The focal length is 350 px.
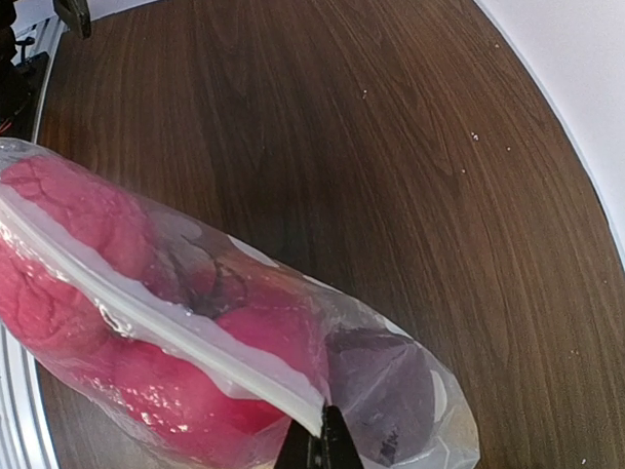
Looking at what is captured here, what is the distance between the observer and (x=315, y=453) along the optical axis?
6.9 cm

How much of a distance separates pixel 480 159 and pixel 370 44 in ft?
0.673

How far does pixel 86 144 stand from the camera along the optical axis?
1.092ft

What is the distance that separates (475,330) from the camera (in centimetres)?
29.9

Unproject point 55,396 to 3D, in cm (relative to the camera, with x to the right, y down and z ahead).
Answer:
(-24.8, 15.6, 24.7)

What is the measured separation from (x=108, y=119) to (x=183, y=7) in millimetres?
218

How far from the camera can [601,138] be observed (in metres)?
0.355

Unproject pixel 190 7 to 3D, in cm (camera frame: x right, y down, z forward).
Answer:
(-17.9, -33.4, 41.6)

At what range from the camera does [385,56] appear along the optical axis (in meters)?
0.400

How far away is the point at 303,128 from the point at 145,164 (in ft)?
0.558

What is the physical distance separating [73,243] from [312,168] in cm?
27.9

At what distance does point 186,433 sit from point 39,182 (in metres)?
0.084

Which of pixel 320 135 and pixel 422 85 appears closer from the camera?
pixel 320 135

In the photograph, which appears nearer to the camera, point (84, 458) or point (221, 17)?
point (84, 458)

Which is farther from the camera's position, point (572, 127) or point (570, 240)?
point (572, 127)

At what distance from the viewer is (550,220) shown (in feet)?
1.131

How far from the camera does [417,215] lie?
33.2 cm

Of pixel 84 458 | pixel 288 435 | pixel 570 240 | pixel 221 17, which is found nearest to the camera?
pixel 288 435

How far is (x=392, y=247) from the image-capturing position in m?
0.319

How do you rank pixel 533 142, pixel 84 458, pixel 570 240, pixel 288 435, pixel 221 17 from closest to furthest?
pixel 288 435 → pixel 84 458 → pixel 570 240 → pixel 533 142 → pixel 221 17

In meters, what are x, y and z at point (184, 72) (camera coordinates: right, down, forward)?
(-0.155, -0.197, 0.372)

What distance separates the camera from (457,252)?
0.322 metres

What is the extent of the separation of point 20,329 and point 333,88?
1.227 feet
